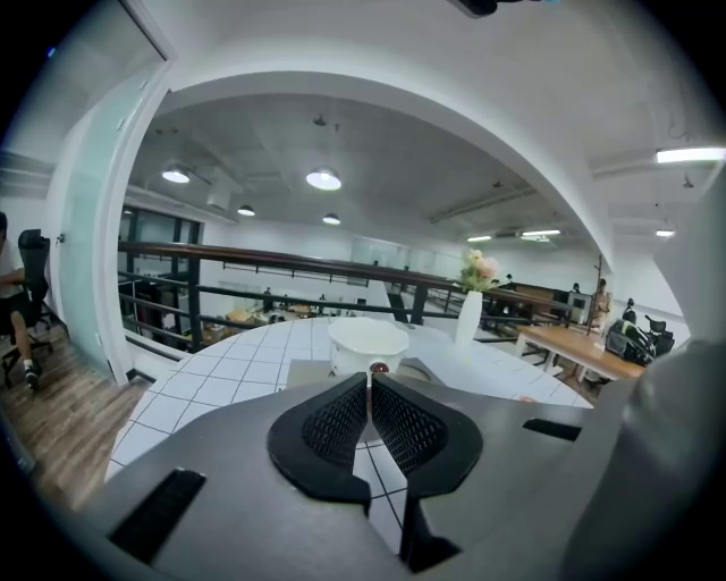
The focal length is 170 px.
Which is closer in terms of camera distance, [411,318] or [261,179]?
[411,318]

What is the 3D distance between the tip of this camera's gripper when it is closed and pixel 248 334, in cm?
45.5

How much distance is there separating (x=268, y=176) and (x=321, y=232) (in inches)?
85.34

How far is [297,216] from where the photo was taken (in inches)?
183.37

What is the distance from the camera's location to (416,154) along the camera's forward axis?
2639 mm

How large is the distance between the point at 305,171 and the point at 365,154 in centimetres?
154.5

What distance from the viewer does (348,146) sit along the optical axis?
2.615 m

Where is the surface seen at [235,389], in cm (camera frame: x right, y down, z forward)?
(-22.1, 16.8, 22.1)

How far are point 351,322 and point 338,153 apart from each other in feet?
12.426

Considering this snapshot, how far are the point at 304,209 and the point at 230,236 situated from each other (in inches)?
99.41

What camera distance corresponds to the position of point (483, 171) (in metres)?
2.580

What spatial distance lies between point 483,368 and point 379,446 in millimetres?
410

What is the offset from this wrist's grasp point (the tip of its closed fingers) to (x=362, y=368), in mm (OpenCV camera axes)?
(-14, 28, 59)

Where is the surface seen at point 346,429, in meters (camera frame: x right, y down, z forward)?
(-0.011, 0.073, 0.075)

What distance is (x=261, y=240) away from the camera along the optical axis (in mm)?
4662

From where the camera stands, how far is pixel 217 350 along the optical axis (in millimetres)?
302

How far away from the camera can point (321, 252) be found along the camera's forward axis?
5.118m

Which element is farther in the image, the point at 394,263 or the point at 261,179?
the point at 394,263

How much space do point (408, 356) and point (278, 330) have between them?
0.387 m

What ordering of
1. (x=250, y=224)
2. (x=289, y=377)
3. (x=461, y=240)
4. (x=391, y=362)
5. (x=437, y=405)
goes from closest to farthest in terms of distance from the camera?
1. (x=437, y=405)
2. (x=391, y=362)
3. (x=289, y=377)
4. (x=250, y=224)
5. (x=461, y=240)

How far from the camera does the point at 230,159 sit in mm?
2611

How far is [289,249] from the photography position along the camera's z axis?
490.4 centimetres

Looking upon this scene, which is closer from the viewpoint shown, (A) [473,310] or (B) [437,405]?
(B) [437,405]

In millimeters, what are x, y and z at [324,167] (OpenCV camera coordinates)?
(-581, -1658, 2010)

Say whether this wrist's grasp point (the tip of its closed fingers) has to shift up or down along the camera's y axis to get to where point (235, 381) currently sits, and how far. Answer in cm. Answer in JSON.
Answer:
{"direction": "down", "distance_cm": 11.0}

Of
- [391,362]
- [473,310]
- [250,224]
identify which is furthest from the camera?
[250,224]

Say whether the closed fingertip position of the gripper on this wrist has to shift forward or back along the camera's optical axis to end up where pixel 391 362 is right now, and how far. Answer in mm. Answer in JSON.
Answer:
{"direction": "forward", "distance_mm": 63}
